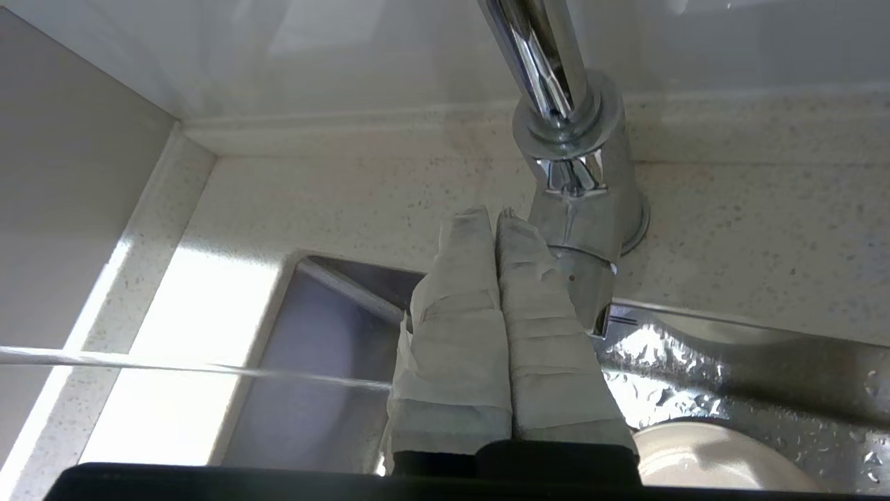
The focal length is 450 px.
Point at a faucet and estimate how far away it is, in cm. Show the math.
Location: (588, 216)
Endpoints: (531, 169), (629, 145)
Size in the image = √((629 − 531)² + (169 − 145)²) = 101 px
Physical size ≈ 4.3 cm
Depth = focal length × physical size / size in the image = 450 × 4.3 / 101 = 19.2 cm
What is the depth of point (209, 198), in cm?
47.2
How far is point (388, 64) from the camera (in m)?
0.290
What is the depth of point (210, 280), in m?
0.424
